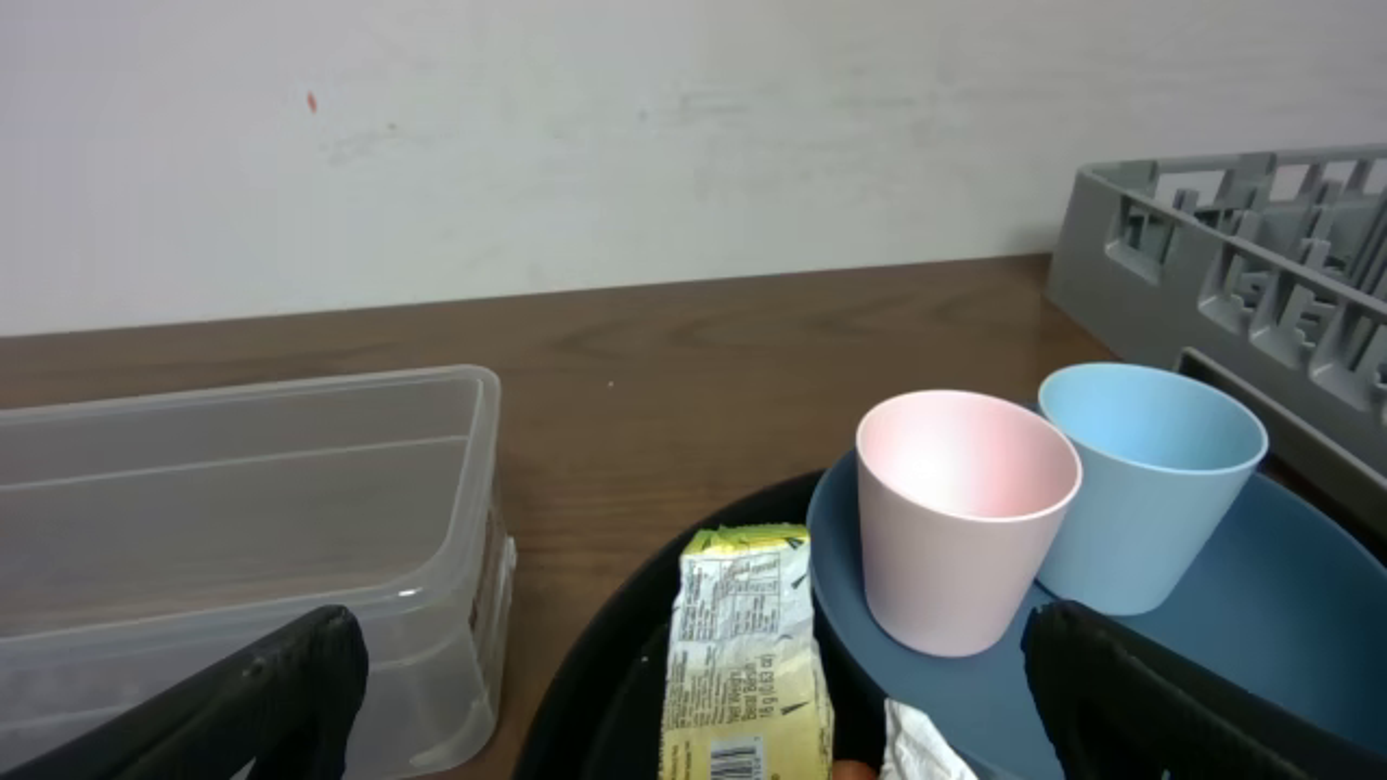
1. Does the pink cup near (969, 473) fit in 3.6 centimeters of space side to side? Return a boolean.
False
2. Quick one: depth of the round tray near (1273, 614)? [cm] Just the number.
26.7
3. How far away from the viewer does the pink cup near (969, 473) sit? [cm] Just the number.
28.5
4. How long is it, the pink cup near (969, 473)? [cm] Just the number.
9.9
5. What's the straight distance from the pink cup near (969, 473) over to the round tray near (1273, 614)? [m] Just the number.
0.123
